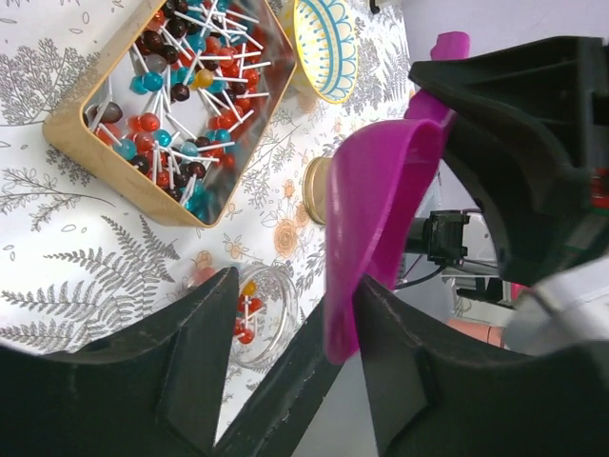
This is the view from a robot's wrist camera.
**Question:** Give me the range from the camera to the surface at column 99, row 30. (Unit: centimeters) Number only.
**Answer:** 24.7

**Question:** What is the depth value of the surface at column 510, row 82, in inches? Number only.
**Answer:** 7.0

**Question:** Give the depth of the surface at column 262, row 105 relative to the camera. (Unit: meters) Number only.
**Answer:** 0.329

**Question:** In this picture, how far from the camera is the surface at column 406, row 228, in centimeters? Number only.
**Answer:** 19.2

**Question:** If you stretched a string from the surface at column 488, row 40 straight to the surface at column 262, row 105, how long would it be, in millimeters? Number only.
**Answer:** 548

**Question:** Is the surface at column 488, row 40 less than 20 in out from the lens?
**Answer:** no

